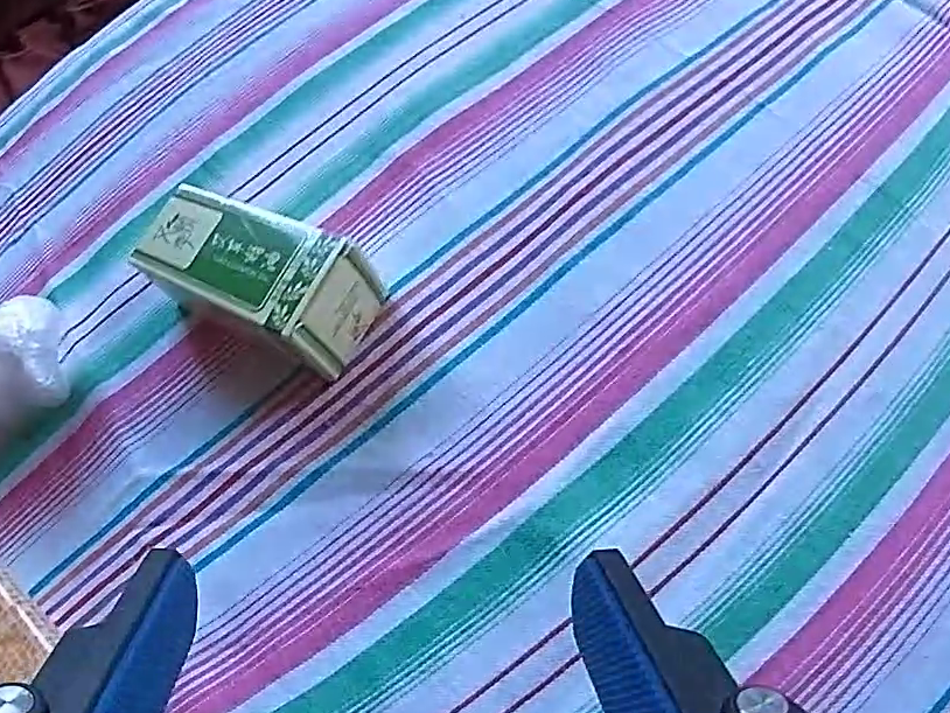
Q1. Please say whether the green carton located at (264, 275) is too wide for gripper fingers that open to 2 centimetres. Yes or no?
A1. Yes

Q2. Holding the camera still, in which sideways direction must the green carton located at (264, 275) be moved to be centred in the image?
A2. right

